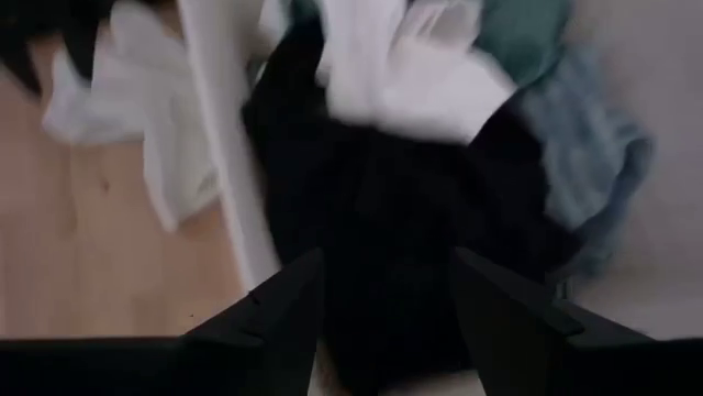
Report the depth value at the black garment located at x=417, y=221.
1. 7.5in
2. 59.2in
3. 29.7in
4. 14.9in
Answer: 1. 7.5in
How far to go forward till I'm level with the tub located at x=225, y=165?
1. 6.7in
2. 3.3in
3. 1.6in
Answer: 2. 3.3in
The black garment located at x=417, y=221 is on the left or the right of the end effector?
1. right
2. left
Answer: 1. right
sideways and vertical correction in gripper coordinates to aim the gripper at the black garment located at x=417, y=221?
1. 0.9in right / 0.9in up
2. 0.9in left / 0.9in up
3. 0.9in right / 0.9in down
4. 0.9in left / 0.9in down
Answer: 3. 0.9in right / 0.9in down
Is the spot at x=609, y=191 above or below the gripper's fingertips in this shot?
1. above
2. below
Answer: 1. above
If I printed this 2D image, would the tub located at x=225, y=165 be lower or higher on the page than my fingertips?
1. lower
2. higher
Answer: 2. higher
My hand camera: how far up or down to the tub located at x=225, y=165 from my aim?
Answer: 0.3in up
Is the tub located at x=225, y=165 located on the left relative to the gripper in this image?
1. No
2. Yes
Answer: 2. Yes
